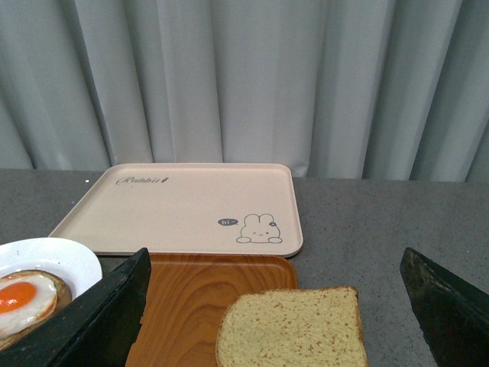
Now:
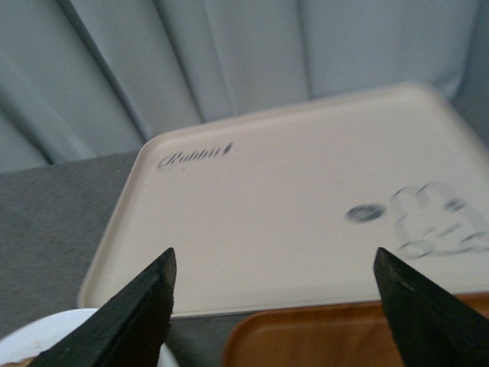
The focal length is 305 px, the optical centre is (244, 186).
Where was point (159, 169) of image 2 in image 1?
[116, 184]
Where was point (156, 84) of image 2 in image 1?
[129, 131]
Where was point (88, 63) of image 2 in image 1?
[90, 109]
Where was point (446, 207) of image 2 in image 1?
[267, 225]
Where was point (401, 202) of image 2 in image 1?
[247, 220]
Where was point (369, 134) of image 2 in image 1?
[248, 187]
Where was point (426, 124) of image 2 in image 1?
[280, 187]
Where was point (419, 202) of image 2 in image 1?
[255, 221]
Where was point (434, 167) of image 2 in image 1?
[271, 207]
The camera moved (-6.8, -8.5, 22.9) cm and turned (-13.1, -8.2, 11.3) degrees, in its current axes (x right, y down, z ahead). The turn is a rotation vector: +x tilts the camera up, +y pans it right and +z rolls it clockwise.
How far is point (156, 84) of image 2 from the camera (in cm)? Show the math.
Match in image 1: (129, 131)
Lens distortion: small
Corrected for the turn = (129, 131) rotated by (13.1, 8.2, -11.3) degrees = (156, 80)
Disparity in y = 80 - 84 = -4 px, too small to triangulate
Depth ≈ 37.0 cm
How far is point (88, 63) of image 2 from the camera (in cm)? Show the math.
Match in image 1: (90, 109)
Lens distortion: small
Corrected for the turn = (90, 109) rotated by (13.1, 8.2, -11.3) degrees = (113, 66)
Disparity in x = 113 - 88 = 25 px
Pixels from centre = 113 - 244 = -131 px
Depth = (focal length * move right - pixels from centre * move ahead) / disparity = (305 * (-6.8) - (-131) * 22.9) / 25 = (-2074 - (-2999.9)) / 25 = 925.9 / 25 = 37.0 cm
